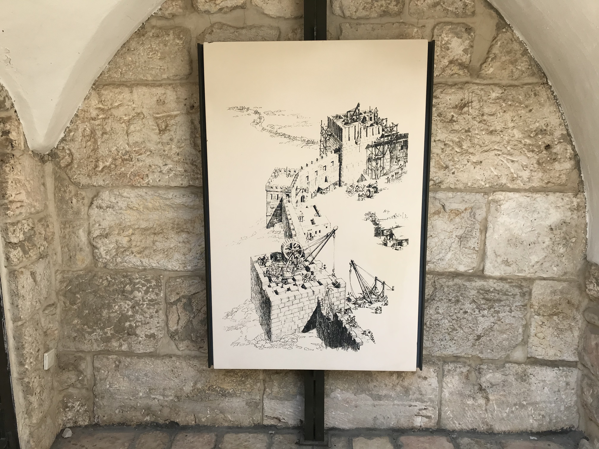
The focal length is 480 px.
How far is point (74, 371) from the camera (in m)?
2.605
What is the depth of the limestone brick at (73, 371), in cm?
268.0
